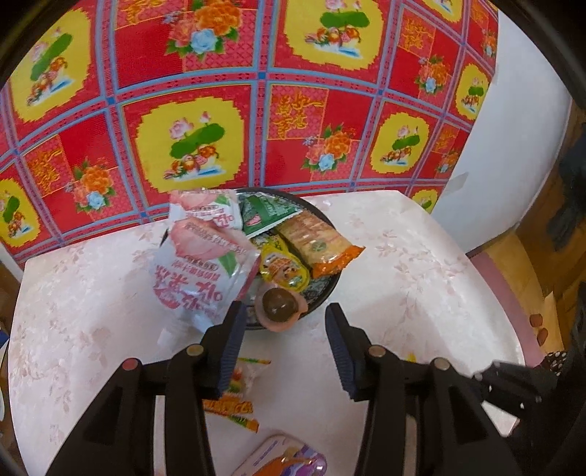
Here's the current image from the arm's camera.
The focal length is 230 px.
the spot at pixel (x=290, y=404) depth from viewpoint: 13.4 centimeters.
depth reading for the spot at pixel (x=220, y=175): 24.1 centimeters.
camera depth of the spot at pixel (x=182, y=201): 19.6 centimeters.
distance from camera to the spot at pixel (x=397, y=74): 18.8 centimeters.
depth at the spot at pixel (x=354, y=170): 30.0 centimeters.
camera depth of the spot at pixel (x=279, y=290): 16.3 centimeters.
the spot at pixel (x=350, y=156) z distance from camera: 27.7 centimeters.
